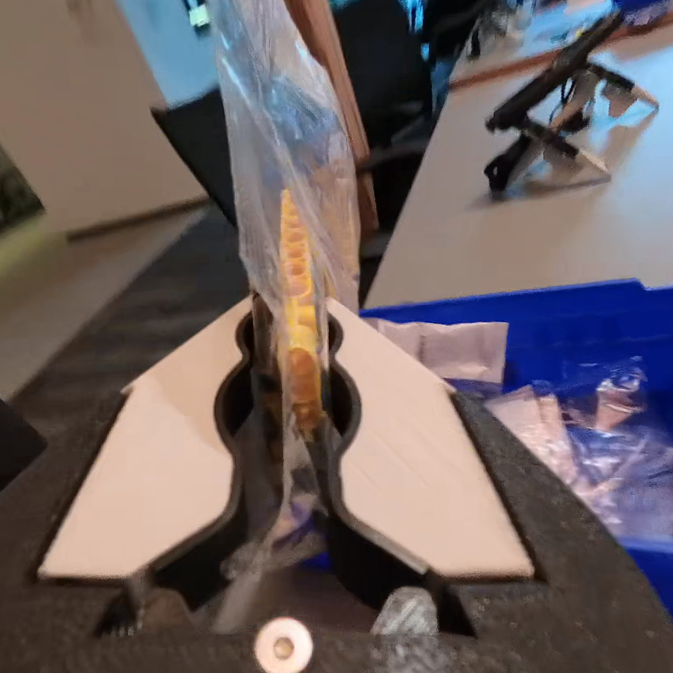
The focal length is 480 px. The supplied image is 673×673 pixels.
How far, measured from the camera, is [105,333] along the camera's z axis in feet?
8.761

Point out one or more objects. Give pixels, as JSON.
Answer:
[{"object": "black stand", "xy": [553, 110]}, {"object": "clear plastic bag", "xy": [276, 98]}]

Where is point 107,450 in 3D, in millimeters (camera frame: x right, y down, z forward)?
(-40, 20, 78)

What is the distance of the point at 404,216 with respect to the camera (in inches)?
35.46

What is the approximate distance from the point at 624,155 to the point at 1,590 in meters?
0.960

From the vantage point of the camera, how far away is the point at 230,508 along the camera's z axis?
70 millimetres

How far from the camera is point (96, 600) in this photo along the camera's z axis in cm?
5.7

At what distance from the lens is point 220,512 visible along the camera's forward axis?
0.069 metres

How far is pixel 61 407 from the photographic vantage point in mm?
2148

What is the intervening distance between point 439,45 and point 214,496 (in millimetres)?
4480

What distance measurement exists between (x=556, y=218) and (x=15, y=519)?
0.772 m

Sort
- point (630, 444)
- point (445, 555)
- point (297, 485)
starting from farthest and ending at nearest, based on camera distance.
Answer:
1. point (630, 444)
2. point (297, 485)
3. point (445, 555)

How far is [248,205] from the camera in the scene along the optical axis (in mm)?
100

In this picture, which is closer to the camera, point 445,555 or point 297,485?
point 445,555

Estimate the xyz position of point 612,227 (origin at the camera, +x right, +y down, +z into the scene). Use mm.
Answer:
(352, -138, 656)

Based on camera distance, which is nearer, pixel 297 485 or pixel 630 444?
pixel 297 485

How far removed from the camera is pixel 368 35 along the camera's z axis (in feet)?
6.480

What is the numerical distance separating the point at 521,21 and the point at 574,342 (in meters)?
1.977
